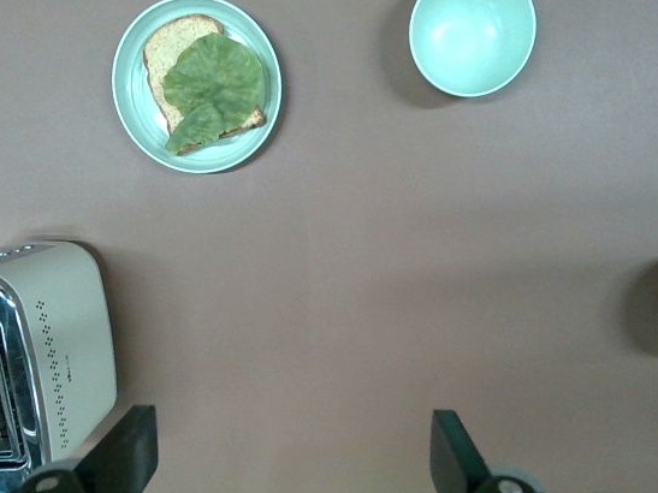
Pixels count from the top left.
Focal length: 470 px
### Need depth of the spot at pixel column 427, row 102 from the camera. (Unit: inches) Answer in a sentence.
The camera sees the spot at pixel column 427, row 102 at a depth of 22.5 inches.

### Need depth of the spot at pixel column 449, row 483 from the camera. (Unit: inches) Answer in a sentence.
The camera sees the spot at pixel column 449, row 483 at a depth of 5.0 inches.

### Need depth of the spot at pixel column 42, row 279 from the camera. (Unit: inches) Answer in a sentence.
The camera sees the spot at pixel column 42, row 279 at a depth of 19.2 inches.

